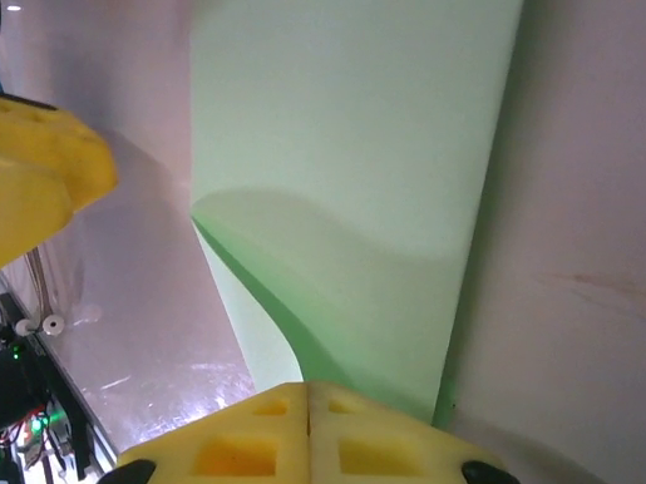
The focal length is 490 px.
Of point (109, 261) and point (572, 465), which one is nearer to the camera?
point (572, 465)

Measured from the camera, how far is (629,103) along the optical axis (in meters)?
0.065

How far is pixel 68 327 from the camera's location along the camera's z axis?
31.5 centimetres

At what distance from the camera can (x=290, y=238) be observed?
124mm

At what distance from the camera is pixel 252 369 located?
0.146 meters

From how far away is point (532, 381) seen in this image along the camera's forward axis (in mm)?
85

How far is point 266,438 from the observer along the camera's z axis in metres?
0.071

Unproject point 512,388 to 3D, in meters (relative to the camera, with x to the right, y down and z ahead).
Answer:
(0.033, 0.026, 0.088)

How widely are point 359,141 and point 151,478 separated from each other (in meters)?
0.070

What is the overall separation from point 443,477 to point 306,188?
0.230ft

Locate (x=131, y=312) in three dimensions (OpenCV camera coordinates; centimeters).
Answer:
(-8.7, 3.2, 22.1)

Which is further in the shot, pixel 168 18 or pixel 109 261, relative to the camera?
pixel 109 261

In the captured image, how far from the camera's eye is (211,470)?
0.072 meters

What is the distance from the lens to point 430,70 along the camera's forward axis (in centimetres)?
8.5

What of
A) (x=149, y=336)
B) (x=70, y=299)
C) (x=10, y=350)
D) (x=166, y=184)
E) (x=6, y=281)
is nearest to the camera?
(x=166, y=184)

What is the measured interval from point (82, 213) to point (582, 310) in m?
0.231

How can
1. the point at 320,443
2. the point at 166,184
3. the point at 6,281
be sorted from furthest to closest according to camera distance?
1. the point at 6,281
2. the point at 166,184
3. the point at 320,443

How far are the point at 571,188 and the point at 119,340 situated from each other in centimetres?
22.5

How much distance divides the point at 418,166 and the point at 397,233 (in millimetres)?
15

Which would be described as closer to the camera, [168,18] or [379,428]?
[379,428]

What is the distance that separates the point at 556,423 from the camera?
0.084 metres

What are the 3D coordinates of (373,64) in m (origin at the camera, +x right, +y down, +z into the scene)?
(0.009, -0.034, 0.093)

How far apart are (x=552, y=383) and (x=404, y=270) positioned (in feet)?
0.106
